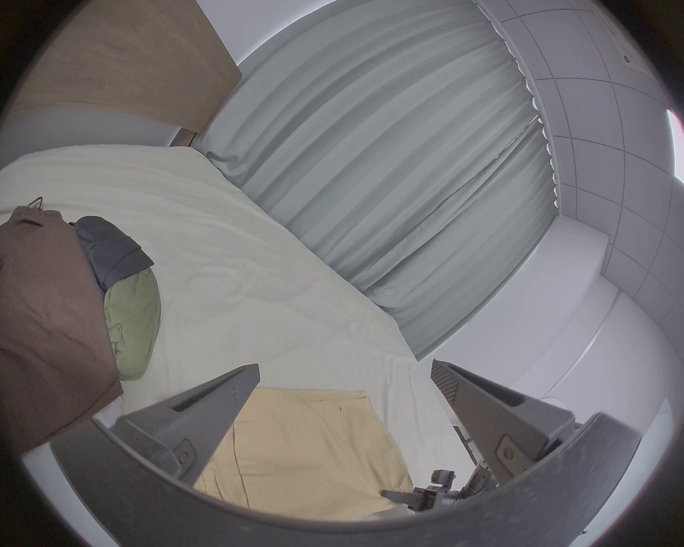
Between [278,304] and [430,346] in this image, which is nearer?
[278,304]

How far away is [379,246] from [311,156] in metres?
0.736

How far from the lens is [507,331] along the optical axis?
147.3 cm

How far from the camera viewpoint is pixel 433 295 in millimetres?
1553

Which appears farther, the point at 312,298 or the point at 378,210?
the point at 378,210

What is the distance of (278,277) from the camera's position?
59.8 cm

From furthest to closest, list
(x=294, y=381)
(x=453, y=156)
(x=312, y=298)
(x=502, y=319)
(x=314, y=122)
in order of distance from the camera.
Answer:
1. (x=502, y=319)
2. (x=453, y=156)
3. (x=314, y=122)
4. (x=312, y=298)
5. (x=294, y=381)

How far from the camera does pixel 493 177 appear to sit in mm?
1084

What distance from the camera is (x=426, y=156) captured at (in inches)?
38.99

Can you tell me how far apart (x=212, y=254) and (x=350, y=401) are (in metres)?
0.505

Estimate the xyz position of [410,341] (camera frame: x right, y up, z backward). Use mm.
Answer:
(728, -711, -1816)

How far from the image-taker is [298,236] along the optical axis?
3.669 feet

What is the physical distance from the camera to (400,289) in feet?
4.763

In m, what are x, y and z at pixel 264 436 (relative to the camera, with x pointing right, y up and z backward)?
(-0.116, -0.244, -0.209)

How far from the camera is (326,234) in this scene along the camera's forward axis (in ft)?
3.816

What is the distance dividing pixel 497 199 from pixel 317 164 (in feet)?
4.756

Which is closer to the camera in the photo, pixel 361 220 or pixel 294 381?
pixel 294 381

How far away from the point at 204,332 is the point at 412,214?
1282 mm

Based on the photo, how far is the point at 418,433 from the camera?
1.598 feet

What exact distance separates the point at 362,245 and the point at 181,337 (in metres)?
1.149

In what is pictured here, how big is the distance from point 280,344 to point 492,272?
2.044 metres

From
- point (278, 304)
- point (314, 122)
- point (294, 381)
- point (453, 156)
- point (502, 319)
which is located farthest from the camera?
point (502, 319)

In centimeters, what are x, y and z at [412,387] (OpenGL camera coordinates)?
(33.9, -54.7, -77.0)
